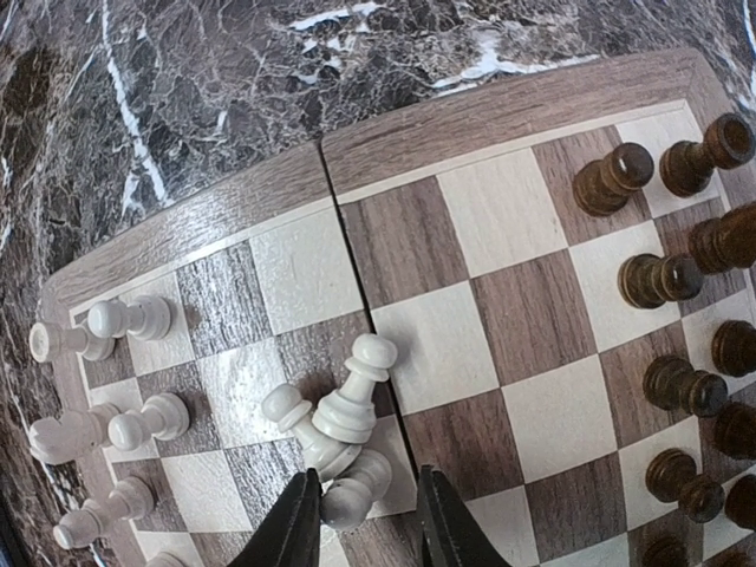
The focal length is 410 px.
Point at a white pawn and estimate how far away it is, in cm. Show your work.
Pixel: (345, 414)
Edge pixels: (335, 439), (380, 338)
Apparent size = √((380 - 335)² + (439 - 338)²) = 111 px
Actual size ≈ 2.8 cm
Distance from the camera = focal length × actual size / apparent size = 410 × 2.8 / 111 = 10.3 cm
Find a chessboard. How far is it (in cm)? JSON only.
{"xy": [429, 227], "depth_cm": 10.9}
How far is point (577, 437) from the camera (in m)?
0.098
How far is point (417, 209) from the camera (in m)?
0.110
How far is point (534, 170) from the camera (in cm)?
10.5
